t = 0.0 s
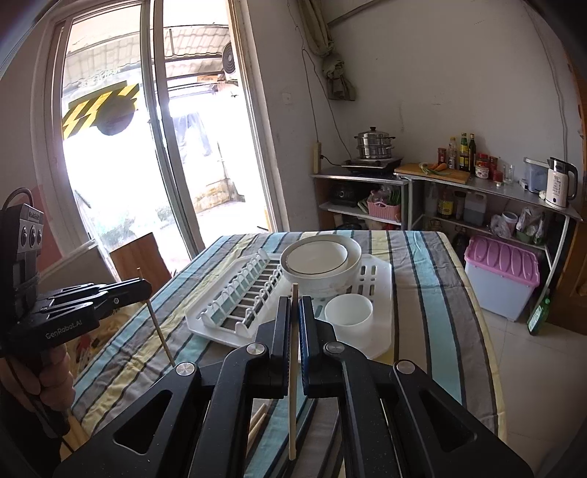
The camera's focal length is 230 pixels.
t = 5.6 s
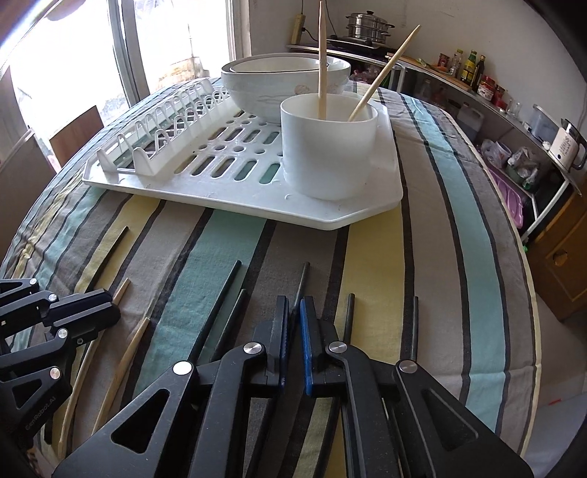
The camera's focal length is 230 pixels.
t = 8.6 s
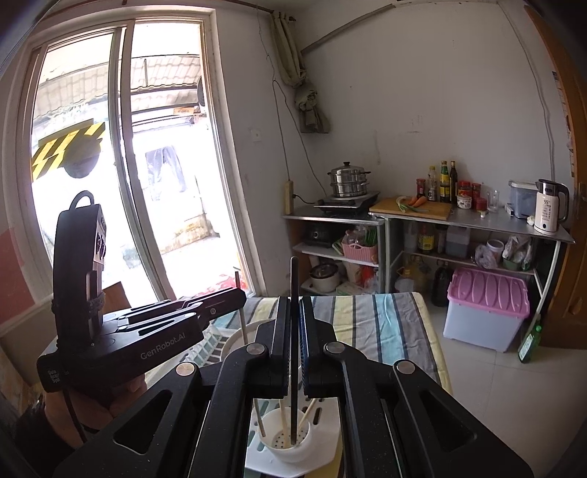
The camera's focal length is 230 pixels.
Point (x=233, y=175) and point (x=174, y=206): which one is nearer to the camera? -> Closer: point (x=233, y=175)
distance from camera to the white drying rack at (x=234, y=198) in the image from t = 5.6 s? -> Maybe 16.1 cm.
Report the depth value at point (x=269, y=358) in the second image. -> 7.7 cm or so.
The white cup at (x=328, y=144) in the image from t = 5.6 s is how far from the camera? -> Around 12.4 cm.
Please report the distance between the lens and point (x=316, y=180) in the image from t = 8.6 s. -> That's 178.8 cm.
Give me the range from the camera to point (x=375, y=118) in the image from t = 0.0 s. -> Depth: 149.4 cm.
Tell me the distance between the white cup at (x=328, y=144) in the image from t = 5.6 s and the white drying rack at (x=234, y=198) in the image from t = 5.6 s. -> Close to 7.8 cm.
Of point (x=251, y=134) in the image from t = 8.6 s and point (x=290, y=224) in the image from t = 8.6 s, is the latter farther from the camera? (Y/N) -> Y
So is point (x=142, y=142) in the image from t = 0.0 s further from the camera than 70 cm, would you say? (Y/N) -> Y
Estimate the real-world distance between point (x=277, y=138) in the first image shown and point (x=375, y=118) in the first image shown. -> My estimate is 81.7 cm.
